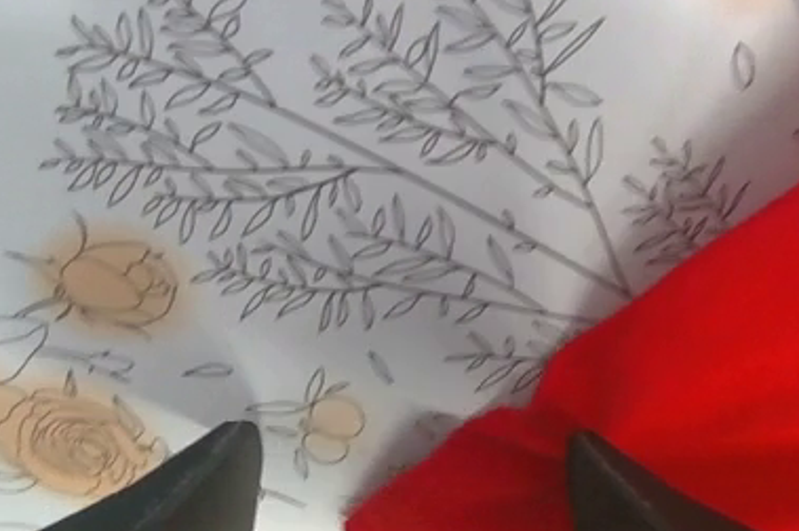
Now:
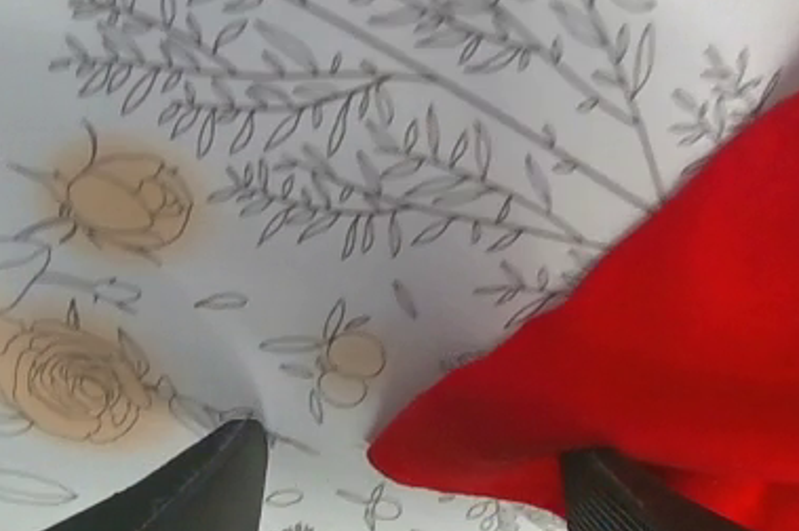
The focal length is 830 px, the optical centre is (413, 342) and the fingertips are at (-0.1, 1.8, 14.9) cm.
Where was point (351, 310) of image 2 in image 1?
[330, 377]
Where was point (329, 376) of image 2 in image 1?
[313, 436]
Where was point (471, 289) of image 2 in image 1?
[442, 357]
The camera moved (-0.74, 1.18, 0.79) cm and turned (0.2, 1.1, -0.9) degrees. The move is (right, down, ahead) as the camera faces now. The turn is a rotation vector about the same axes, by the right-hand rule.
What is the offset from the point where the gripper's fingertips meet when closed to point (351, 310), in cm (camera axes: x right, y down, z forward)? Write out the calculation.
Match in image 1: (330, 377)
Lens distortion: small
With the camera's turn undone = (330, 377) rotated by (-0.2, -1.1, 0.9) degrees = (313, 379)
Disparity in y = 379 − 310 = 69 px
Pixels from centre = 379 − 342 = 37 px
Depth = (focal length × move down − pixels from centre × move ahead) ÷ disparity = (830 × 1.18 − 37 × 0.79) ÷ 69 = (979.4 − 29.23) ÷ 69 = 950.17 ÷ 69 = 13.8 cm
Right of the camera = (x − centre x) × depth ÷ focal length = (351 − 413) × 13.8 ÷ 830 = -1.0 cm
Down from the camera = (y − centre y) × depth ÷ focal length = (310 − 342) × 13.8 ÷ 830 = -0.5 cm
From the fingertips = (right, down, depth) − fingertips = (-1.0, -0.5, 13.8) − (-0.1, 1.8, 14.9) = (-0.9, -2.3, -1.1) cm
Would closing now pinch that exact spot? no
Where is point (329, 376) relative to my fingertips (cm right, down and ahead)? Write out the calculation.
Match in image 1: (313, 436)
Lens distortion: small
With the camera's turn undone = (313, 436) rotated by (-0.2, -1.1, 0.9) degrees = (295, 437)
Disparity in y = 437 − 376 = 61 px
Pixels from centre = 437 − 342 = 95 px
Depth = (focal length × move down − pixels from centre × move ahead) ÷ disparity = (830 × 1.18 − 95 × 0.79) ÷ 61 = (979.4 − 75.05) ÷ 61 = 904.35 ÷ 61 = 14.8 cm
Right of the camera = (x − centre x) × depth ÷ focal length = (329 − 413) × 14.8 ÷ 830 = -1.5 cm
Down from the camera = (y − centre y) × depth ÷ focal length = (376 − 342) × 14.8 ÷ 830 = 0.6 cm
From the fingertips = (right, down, depth) − fingertips = (-1.5, 0.6, 14.8) − (-0.1, 1.8, 14.9) = (-1.4, -1.2, -0.1) cm
Would closing now pinch that exact spot? maybe
